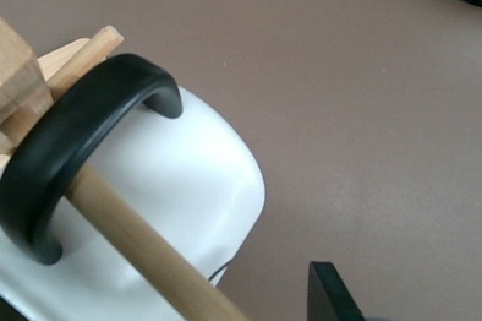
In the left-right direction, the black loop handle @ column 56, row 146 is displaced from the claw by 2.2 centimeters left.
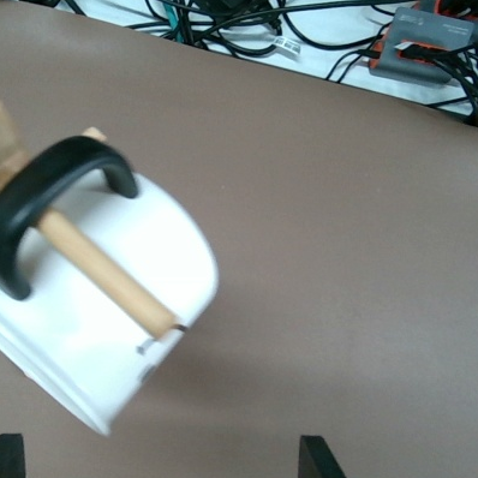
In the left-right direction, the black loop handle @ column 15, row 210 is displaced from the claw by 4.3 centimeters left.
